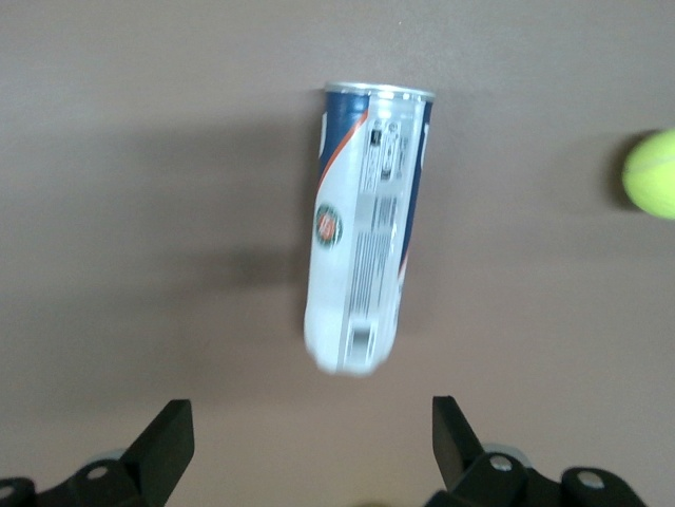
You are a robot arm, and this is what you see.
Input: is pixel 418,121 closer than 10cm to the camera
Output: No.
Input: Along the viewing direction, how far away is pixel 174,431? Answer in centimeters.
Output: 13cm.
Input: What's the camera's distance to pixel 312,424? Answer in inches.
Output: 16in.
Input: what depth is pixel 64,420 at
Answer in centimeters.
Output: 41cm.
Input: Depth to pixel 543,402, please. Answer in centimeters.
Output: 41cm.
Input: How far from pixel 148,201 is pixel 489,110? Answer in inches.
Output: 11in.
